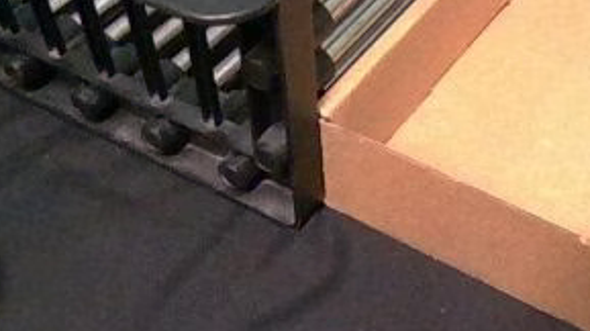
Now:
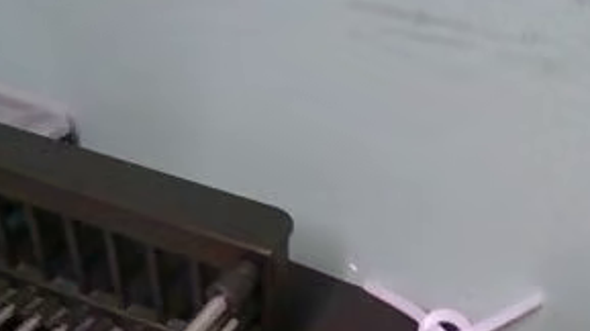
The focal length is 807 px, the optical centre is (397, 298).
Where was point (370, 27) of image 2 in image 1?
out of view
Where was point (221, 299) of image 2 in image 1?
out of view
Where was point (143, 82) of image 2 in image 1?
out of view
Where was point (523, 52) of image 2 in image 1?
out of view
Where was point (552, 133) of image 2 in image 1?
out of view
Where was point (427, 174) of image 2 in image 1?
out of view
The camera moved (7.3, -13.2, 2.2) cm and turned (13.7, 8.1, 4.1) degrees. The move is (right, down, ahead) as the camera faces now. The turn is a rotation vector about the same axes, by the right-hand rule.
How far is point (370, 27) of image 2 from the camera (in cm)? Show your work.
In image 1: out of view, so can't triangulate
Depth by eye ≈ 35.6 cm
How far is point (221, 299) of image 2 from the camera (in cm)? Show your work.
In image 1: out of view, so can't triangulate
Depth by eye ≈ 31.6 cm
